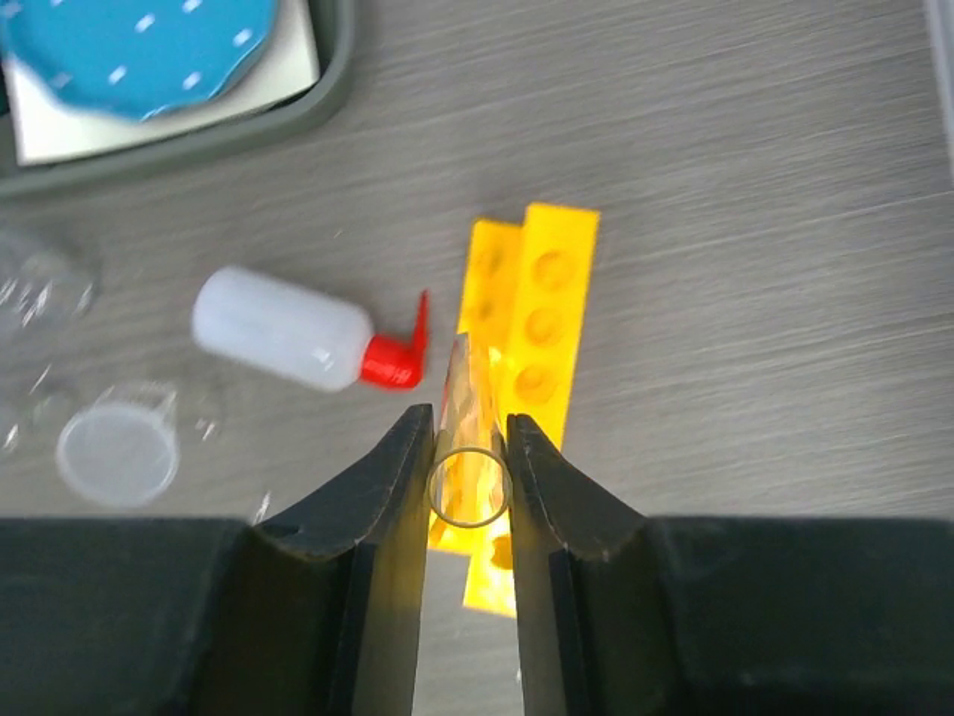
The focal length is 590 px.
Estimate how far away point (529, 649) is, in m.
0.092
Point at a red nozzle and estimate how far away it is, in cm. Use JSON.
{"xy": [392, 364], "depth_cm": 37.5}
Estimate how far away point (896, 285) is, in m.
0.394
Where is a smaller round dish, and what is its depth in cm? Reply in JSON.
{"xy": [137, 60], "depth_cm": 37.3}
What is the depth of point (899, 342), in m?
0.396
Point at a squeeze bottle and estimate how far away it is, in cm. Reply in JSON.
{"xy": [300, 334], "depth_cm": 37.0}
